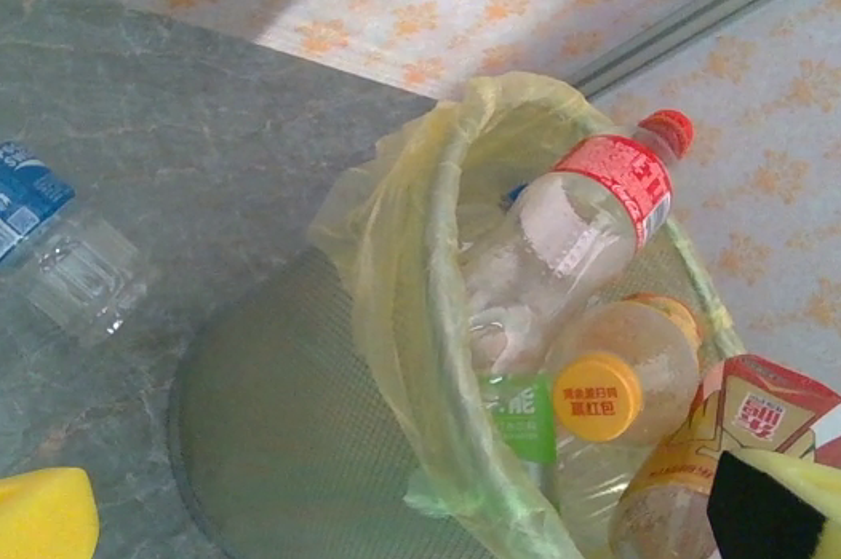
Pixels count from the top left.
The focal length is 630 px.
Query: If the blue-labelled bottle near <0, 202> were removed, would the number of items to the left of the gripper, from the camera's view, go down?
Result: yes
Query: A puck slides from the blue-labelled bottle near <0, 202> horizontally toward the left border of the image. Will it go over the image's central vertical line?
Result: no
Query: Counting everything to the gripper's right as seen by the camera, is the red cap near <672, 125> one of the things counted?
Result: yes
